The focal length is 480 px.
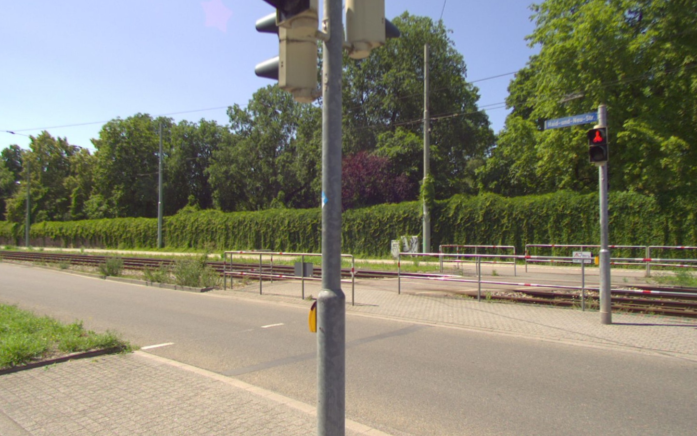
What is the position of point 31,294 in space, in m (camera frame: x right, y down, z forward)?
(-8.24, 1.94, 12.10)

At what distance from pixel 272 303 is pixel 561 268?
42.8 feet

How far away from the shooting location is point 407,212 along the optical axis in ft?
81.8

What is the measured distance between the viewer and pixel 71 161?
65.6 meters

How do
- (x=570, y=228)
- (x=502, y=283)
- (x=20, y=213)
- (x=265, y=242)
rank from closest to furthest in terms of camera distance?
(x=502, y=283), (x=570, y=228), (x=265, y=242), (x=20, y=213)

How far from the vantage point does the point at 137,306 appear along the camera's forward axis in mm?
9918

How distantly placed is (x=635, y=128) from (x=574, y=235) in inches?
178

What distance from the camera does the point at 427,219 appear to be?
23.8 metres

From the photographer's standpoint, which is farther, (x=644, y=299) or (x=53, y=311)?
(x=644, y=299)

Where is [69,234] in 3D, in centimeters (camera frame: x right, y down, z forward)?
(-3043, 170, 5099)

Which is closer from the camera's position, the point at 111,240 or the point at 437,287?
the point at 437,287

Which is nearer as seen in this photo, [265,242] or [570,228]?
[570,228]

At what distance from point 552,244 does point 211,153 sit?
41892 millimetres

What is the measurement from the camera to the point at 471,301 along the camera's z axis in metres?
10.3

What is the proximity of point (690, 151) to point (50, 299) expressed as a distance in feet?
77.4

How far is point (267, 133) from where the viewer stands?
40784 millimetres

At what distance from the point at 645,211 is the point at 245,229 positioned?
2323 centimetres

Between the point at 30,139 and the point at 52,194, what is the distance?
9206 millimetres

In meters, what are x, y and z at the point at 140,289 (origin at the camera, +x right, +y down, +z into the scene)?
(-5.92, 1.98, 13.37)

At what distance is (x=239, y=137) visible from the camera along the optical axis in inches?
1753

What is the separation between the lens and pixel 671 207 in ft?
59.2

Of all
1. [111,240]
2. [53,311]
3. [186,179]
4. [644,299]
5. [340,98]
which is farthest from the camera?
[186,179]

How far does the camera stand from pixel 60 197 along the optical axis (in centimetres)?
6224
